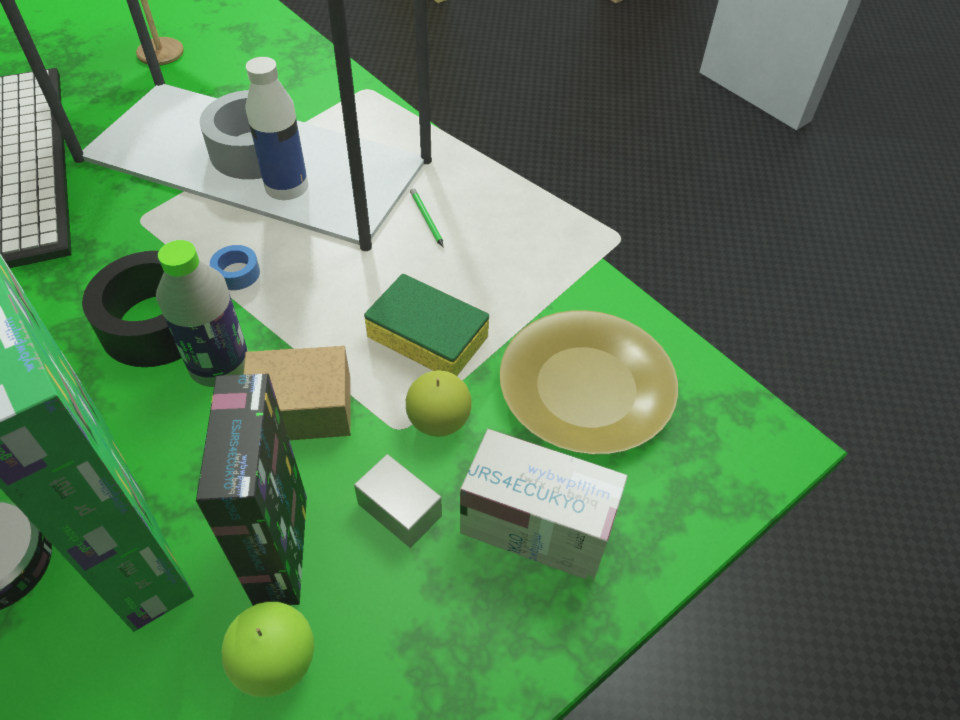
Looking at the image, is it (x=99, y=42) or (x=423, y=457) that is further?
(x=99, y=42)

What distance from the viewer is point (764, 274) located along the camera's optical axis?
68.18 inches

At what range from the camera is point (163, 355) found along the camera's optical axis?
2.511 feet

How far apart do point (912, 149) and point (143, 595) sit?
2.08 metres

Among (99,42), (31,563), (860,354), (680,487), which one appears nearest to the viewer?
(31,563)

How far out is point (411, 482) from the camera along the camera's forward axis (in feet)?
2.17

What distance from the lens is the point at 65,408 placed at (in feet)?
1.40

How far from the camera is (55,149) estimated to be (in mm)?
950

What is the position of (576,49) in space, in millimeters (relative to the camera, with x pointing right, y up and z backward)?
(274, 881, -2262)

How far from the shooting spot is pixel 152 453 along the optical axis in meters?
0.71

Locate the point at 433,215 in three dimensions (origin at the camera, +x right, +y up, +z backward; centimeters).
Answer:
(-5.3, 16.6, -91.5)

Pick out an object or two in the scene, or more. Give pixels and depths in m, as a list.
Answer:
- box (540,504): 0.606 m

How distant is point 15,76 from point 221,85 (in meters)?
0.26

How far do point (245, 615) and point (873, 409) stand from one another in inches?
51.99

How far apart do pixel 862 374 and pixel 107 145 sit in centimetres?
137.7

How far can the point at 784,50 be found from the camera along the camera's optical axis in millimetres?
1962

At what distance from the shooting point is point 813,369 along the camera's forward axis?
157.4 cm

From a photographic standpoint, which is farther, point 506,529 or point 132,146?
point 132,146
